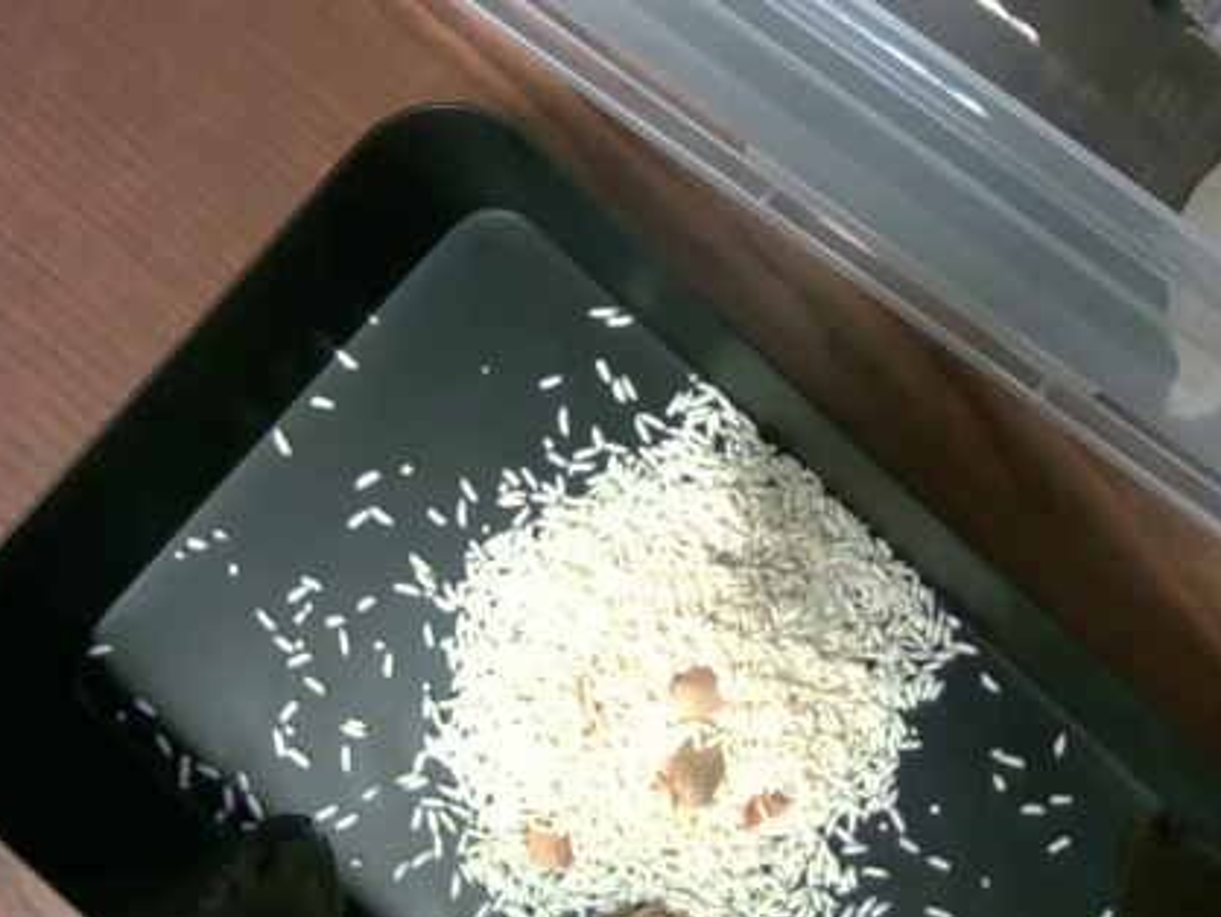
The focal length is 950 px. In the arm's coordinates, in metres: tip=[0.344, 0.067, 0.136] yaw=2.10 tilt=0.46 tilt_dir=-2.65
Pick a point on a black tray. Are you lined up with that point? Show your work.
Black tray: at (442, 200)
Spot straight below the gripper: (703, 668)
Gap right in the image: about -0.065 m
Gap up in the image: about 0.115 m
Image right, in the arm's axes = (cos(yaw), sin(yaw)) = (cos(2.10), sin(2.10)) = (-0.505, 0.863)
Image up, in the arm's axes = (-sin(yaw), cos(yaw)) = (-0.863, -0.505)
Move = gap right * image right + gap up * image up = -0.065 * (-0.505, 0.863) + 0.115 * (-0.863, -0.505) = (-0.066, -0.114) m
Goal = tip + move = (0.344, 0.067) + (-0.066, -0.114) = (0.278, -0.047) m
Distance to move = sqrt((-0.066)^2 + (-0.114)^2) = 0.132 m
Lined up (within 0.02 m)? 0.132 >= 0.02, so no
